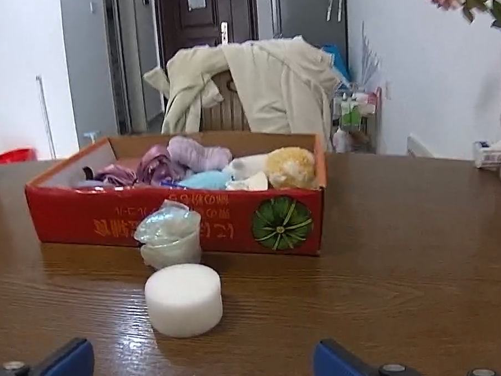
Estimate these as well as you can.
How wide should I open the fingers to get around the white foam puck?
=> approximately 5.5 centimetres
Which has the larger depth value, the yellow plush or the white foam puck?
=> the yellow plush
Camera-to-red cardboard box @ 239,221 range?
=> approximately 38.9 centimetres
